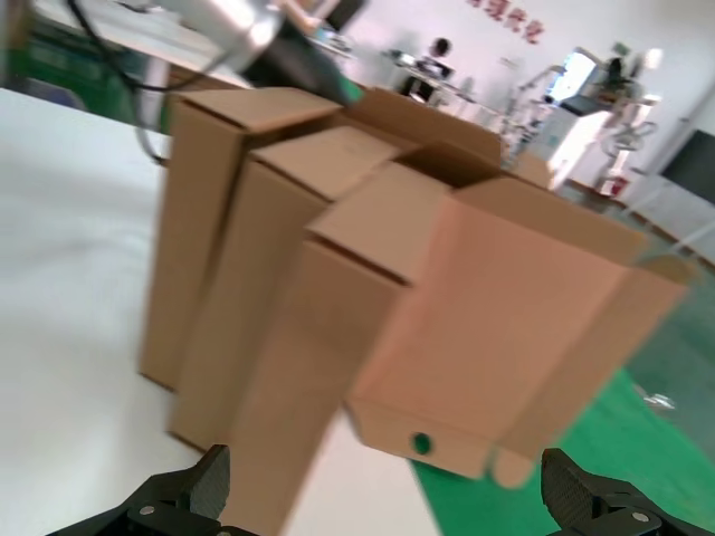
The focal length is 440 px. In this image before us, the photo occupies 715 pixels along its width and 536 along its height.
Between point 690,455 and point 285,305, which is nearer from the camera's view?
point 285,305

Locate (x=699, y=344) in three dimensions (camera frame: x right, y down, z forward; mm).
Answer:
(2694, 585, 3428)

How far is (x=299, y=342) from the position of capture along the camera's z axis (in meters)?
0.210

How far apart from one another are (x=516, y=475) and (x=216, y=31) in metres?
0.528

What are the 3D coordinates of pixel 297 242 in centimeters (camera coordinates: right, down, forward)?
(-3.4, -1.5, 24.3)

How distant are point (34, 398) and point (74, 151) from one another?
16.27 inches

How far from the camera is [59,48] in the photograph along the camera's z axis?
2.702 meters

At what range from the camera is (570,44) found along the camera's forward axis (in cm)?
578.3

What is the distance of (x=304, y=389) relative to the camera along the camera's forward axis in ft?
0.723

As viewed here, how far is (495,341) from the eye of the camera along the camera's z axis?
1.412ft

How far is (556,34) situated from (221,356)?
268.54 inches

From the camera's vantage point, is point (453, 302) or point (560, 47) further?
point (560, 47)

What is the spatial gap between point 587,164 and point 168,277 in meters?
6.532

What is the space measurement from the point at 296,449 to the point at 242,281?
0.331 ft

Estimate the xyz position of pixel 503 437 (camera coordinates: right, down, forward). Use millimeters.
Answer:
(155, 180, 472)

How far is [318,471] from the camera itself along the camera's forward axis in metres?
0.371

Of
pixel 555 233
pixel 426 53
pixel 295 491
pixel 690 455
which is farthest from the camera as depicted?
pixel 426 53

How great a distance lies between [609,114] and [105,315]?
124.19 inches

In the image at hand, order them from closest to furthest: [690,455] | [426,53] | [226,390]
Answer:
[226,390] < [690,455] < [426,53]

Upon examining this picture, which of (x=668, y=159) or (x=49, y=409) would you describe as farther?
(x=668, y=159)

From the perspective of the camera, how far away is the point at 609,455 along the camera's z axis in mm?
583

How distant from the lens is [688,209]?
17.854ft

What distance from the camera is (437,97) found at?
5635 mm
